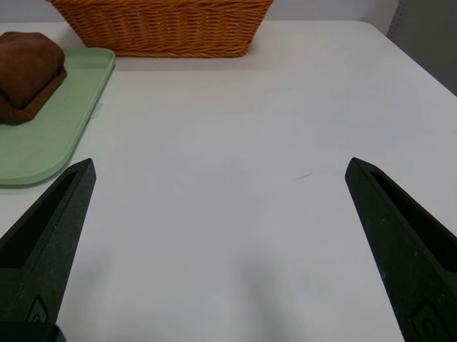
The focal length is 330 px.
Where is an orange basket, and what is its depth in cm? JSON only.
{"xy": [145, 28], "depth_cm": 41.4}
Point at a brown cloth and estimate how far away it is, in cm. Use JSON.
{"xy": [1, 86], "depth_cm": 29.5}
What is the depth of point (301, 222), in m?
0.23
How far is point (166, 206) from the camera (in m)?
0.24
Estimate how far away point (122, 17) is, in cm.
40.1
